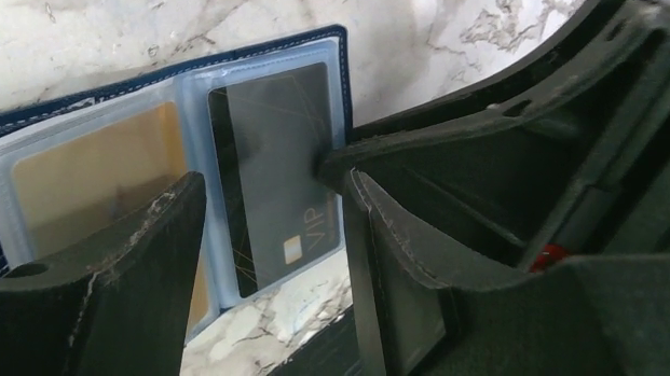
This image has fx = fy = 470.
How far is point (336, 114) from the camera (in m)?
0.196
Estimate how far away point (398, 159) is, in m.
0.170
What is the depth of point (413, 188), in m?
0.171
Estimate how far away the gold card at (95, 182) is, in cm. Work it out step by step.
Real size ≈ 5.1 cm
Opposite edges: (22, 212), (183, 148)
Size in pixels = √((183 − 22)² + (212 − 148)²) = 173 px
Distance = focal length × real size / size in pixels = 470 × 5.1 / 173 = 13.9 cm
